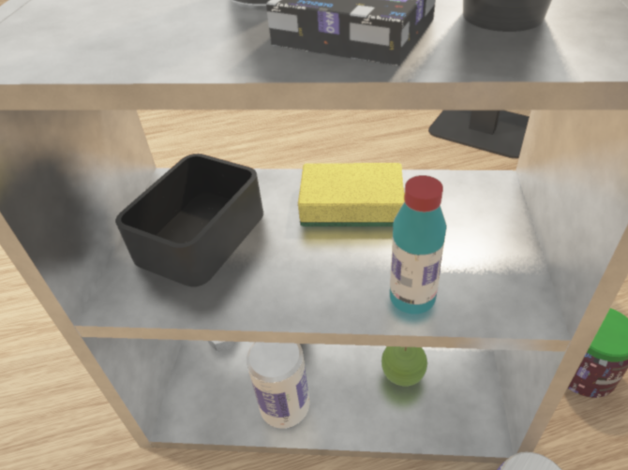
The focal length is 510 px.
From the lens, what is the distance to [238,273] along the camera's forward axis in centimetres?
52.6

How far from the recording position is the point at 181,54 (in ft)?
1.081

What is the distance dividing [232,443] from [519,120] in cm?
92.0

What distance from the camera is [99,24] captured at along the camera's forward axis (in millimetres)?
373

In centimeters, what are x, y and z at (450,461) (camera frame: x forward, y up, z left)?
(63.8, -28.1, -17.0)

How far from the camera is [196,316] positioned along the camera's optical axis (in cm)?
49.1

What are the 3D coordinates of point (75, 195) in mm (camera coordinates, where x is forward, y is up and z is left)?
(489, 38, 223)

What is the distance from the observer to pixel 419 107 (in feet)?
0.976

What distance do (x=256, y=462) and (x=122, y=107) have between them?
0.500 m

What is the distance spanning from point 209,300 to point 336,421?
274mm

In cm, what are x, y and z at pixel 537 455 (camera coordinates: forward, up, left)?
(50.8, -22.0, -22.3)

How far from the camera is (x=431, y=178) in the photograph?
0.404 m

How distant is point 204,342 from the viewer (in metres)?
0.769

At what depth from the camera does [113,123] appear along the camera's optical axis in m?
0.555

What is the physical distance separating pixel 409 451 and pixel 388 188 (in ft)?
1.077

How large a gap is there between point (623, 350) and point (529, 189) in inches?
9.51

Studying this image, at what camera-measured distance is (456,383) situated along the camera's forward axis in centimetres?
69.2

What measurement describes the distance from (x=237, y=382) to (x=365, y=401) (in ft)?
0.580
